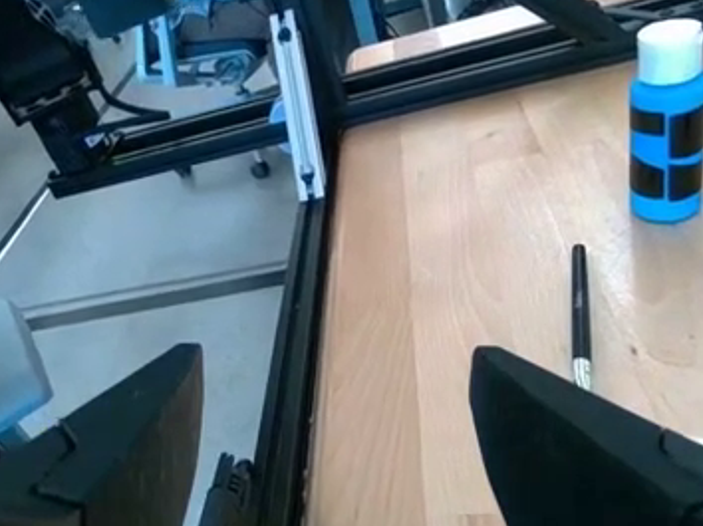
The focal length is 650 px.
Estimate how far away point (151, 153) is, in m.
0.599
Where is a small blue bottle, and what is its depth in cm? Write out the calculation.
Position in the image: (672, 82)
Endpoints: (670, 20), (670, 223)
Size in the image = 223 - 20 = 203 px
Real size: about 10.2 cm
Distance = focal length * real size / size in the image = 650 * 10.2 / 203 = 32.7 cm
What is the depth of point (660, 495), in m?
0.061
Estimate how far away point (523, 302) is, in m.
0.328
